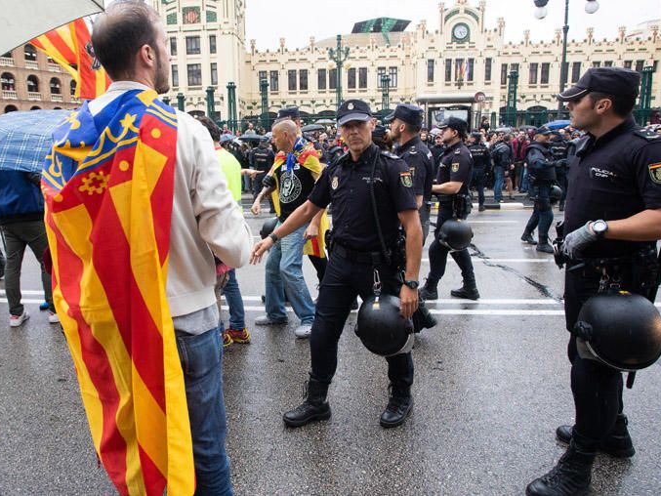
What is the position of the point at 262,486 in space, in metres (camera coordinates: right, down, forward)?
(-0.35, 1.23, 2.67)

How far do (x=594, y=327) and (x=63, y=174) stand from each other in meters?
2.26

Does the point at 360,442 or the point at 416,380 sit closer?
the point at 360,442

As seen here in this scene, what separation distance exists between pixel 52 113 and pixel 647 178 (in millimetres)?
4672

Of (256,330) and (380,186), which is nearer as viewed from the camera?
(380,186)

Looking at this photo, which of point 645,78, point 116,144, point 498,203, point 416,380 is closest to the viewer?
point 116,144

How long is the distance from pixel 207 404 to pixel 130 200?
0.81m

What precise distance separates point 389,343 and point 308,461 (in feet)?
2.59

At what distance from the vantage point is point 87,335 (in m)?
1.83

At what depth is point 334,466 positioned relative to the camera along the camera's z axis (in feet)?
9.24

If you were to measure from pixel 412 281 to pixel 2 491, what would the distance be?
242 centimetres

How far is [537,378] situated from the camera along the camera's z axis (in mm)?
3758

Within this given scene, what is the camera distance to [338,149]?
8.26 metres

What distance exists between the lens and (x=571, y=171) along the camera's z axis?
2.71 meters

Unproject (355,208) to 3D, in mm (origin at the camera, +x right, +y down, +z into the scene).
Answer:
(155, -239, 3125)

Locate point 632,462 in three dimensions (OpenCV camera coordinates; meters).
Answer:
(1.63, 1.16, 2.74)

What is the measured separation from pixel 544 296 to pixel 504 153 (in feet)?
30.4

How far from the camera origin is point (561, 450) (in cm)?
288

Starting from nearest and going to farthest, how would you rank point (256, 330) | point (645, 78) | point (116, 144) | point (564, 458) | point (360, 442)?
point (116, 144), point (564, 458), point (360, 442), point (256, 330), point (645, 78)

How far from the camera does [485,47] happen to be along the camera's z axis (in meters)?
54.3

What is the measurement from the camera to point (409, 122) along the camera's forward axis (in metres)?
5.18

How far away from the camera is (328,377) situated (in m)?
3.28

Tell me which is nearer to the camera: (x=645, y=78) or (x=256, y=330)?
(x=256, y=330)
